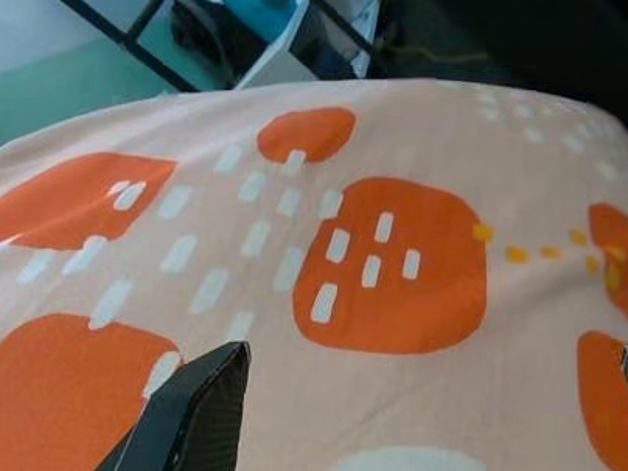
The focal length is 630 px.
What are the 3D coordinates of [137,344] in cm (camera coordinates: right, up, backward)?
(-5.6, -3.5, -20.9)

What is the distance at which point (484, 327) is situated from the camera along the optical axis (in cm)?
23.0

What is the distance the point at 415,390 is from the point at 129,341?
0.096m

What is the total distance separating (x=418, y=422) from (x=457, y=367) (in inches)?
1.07

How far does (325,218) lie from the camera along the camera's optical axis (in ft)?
0.861

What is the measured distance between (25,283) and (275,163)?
0.110m

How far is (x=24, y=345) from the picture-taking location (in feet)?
0.675

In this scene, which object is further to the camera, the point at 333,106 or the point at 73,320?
the point at 333,106

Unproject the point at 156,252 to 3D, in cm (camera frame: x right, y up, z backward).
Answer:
(-5.7, -0.7, -23.8)

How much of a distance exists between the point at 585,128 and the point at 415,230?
163 millimetres

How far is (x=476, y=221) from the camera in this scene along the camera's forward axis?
275 mm

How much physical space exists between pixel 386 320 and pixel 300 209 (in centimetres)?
6.3

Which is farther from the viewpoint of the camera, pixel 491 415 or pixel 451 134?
pixel 451 134

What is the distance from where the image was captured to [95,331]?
0.693ft

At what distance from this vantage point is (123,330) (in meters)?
0.213

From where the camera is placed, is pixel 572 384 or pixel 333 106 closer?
pixel 572 384

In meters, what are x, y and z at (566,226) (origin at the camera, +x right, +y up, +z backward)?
(0.119, 0.005, -0.284)

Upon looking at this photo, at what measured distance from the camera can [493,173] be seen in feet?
0.995

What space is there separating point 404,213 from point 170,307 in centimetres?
10.7

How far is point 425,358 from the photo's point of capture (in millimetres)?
218

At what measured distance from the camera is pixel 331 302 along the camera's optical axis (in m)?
0.234
